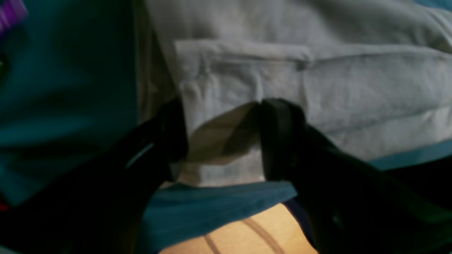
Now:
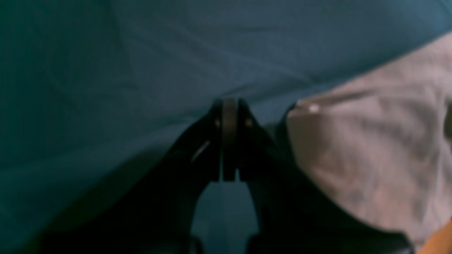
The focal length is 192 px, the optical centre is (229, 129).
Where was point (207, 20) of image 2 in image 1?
out of view
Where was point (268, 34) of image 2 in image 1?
out of view
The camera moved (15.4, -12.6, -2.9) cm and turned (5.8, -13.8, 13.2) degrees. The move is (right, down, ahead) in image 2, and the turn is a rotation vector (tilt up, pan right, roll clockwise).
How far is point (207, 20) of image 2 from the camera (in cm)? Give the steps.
In image 1: out of view, so can't triangulate
Depth: about 14.7 cm
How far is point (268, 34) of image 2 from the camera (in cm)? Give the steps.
In image 1: out of view, so can't triangulate
Depth: about 15.1 cm
